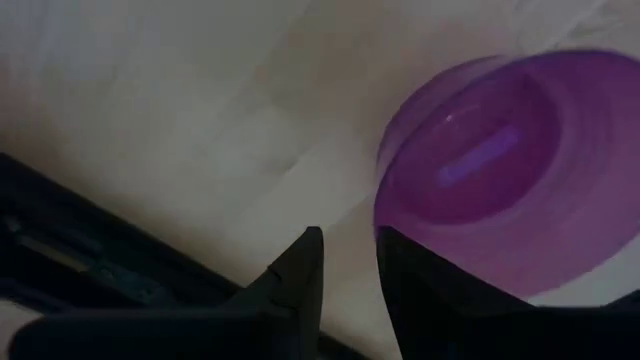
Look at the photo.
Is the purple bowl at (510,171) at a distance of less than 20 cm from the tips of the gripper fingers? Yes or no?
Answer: Yes
